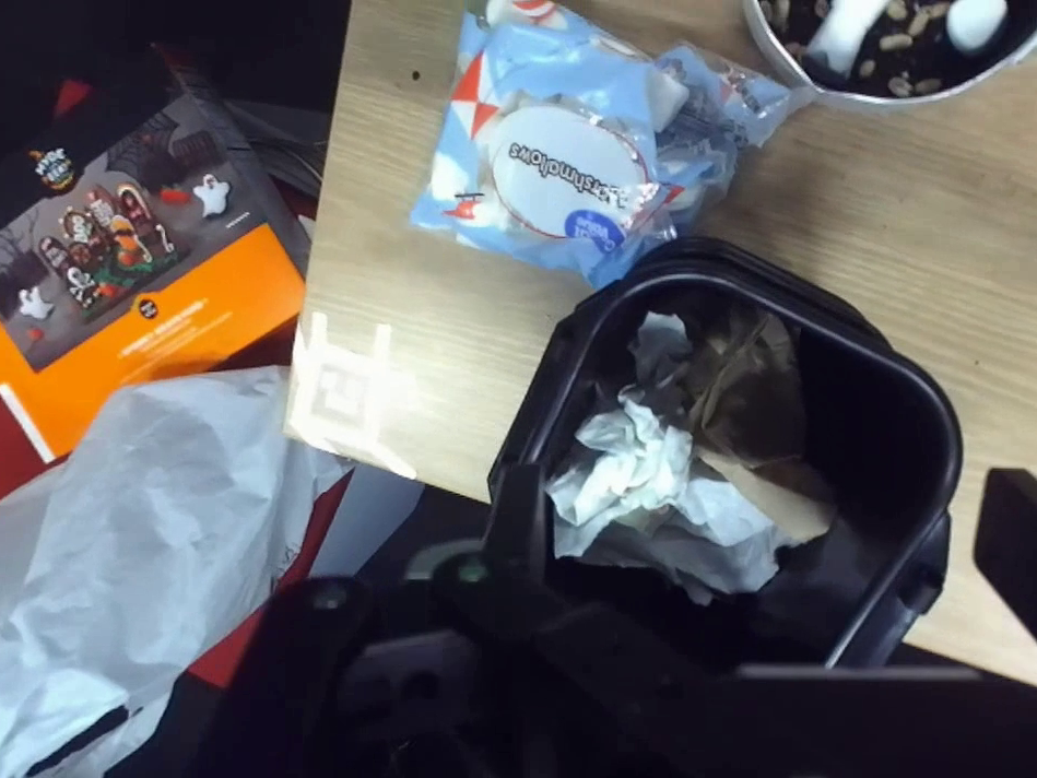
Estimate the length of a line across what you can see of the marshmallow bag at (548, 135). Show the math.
Physical span ≈ 16.6 cm
Edges: (448, 104), (723, 191)
Apparent span = √((723 − 448)² + (191 − 104)²) = 288 px
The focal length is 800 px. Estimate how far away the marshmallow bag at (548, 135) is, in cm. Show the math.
Depth = focal length × physical span ÷ apparent span = 800 × 16.6 ÷ 288 = 46.1 cm
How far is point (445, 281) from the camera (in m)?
0.56
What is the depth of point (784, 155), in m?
0.51
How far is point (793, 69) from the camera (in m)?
0.42
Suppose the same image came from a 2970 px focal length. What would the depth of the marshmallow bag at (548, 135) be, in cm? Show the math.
Depth = focal length × physical span ÷ apparent span = 2970 × 16.6 ÷ 288 = 171.2 cm
